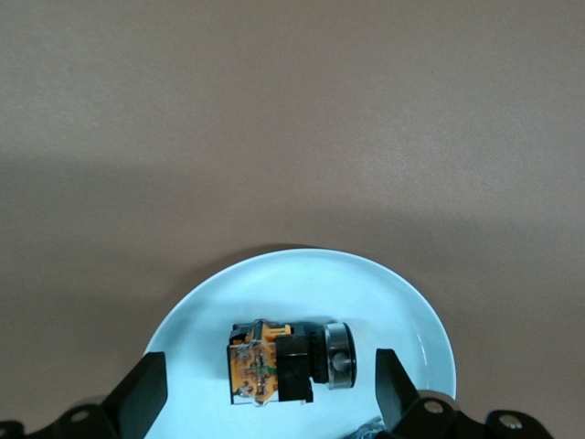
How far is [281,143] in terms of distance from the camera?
0.19 m

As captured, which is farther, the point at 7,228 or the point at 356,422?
the point at 356,422

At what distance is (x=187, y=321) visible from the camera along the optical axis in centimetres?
19.2

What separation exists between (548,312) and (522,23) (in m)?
0.18

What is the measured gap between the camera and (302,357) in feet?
0.59

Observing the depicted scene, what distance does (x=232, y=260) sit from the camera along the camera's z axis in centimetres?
19.9

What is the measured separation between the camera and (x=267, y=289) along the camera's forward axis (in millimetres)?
200

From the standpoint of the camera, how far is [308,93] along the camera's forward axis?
19.0 centimetres

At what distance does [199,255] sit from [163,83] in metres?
0.09

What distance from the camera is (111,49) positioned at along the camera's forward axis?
175 mm

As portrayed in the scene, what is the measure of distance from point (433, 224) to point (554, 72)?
0.11 metres

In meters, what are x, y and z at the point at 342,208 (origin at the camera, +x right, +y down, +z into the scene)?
(0.027, -0.008, 0.202)

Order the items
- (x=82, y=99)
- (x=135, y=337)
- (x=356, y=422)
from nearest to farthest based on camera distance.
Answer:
(x=82, y=99) → (x=135, y=337) → (x=356, y=422)

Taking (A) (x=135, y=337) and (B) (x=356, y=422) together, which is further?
(B) (x=356, y=422)

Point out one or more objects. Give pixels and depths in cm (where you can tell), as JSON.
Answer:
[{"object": "small black cylindrical orange switch", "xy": [286, 361], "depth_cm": 18.0}, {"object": "blue plate", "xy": [402, 302], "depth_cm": 20.5}, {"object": "green-capped button", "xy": [366, 433]}]

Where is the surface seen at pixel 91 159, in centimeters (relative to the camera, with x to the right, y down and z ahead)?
(-10.5, -3.3, 18.2)

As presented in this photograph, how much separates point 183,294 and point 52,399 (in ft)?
0.31

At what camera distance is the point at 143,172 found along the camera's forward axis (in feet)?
0.61
